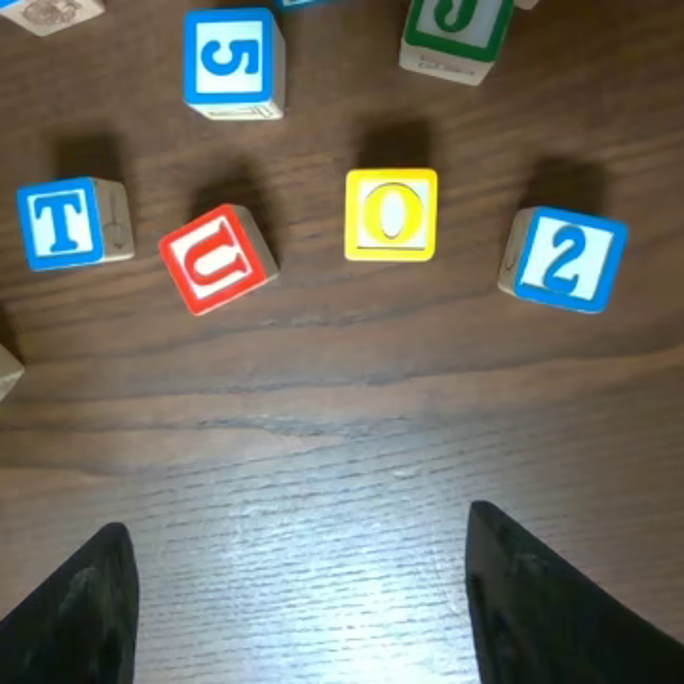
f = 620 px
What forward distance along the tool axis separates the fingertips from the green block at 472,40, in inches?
The green block at 472,40 lies ahead of the gripper tips, along the gripper axis, by 5.6 in.
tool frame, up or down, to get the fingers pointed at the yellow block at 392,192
In the gripper's frame, pointing straight at the yellow block at 392,192 requires the gripper to move up.
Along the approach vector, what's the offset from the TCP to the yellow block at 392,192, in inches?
The approach-axis offset between the TCP and the yellow block at 392,192 is 5.2 in.
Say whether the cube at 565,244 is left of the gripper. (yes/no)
No
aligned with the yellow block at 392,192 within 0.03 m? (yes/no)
No
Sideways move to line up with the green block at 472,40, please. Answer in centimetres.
Measured left/right from the fingertips, the green block at 472,40 sits 5.8 cm right.
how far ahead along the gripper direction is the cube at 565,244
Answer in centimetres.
The axial distance from the jaws to the cube at 565,244 is 12.0 cm.
